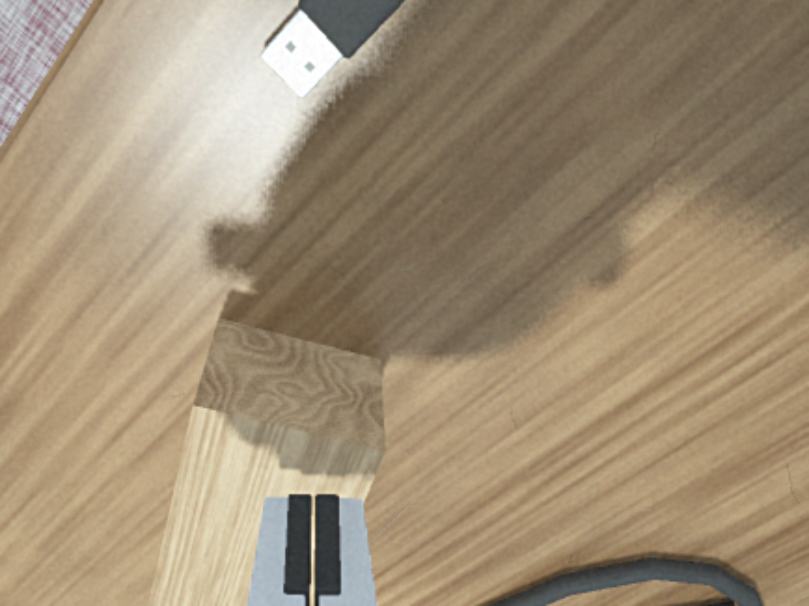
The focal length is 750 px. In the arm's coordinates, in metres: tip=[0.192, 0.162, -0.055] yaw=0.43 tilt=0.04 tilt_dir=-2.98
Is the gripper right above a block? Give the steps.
Block: at (261, 448)
Where the gripper would land: (316, 466)
Error right in the picture: about -0.012 m
Error up in the picture: about 0.005 m
Picture right, in the arm's axes = (cos(yaw), sin(yaw)) = (cos(0.43), sin(0.43)) = (0.909, 0.417)
Picture up, in the arm's axes = (-sin(yaw), cos(yaw)) = (-0.417, 0.909)
Move = error right * picture right + error up * picture up = -0.012 * (0.909, 0.417) + 0.005 * (-0.417, 0.909) = (-0.013, 0.000) m
Target = tip + move = (0.192, 0.162) + (-0.013, 0.000) = (0.179, 0.162) m
Length of the move = sqrt((-0.013)^2 + 0.000^2) = 0.013 m
Lined up (within 0.02 m)? 0.013 < 0.02, so yes
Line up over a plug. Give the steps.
Plug: at (347, 8)
Where the gripper would land: (316, 466)
Error right in the picture: about 0.004 m
Error up in the picture: about 0.090 m
Picture right, in the arm's axes = (cos(yaw), sin(yaw)) = (cos(0.43), sin(0.43)) = (0.909, 0.417)
Picture up, in the arm's axes = (-sin(yaw), cos(yaw)) = (-0.417, 0.909)
Move = error right * picture right + error up * picture up = 0.004 * (0.909, 0.417) + 0.090 * (-0.417, 0.909) = (-0.034, 0.083) m
Target = tip + move = (0.192, 0.162) + (-0.034, 0.083) = (0.158, 0.245) m
Length of the move = sqrt((-0.034)^2 + 0.083^2) = 0.090 m
Lined up already (within 0.02 m)? 0.090 >= 0.02, so no
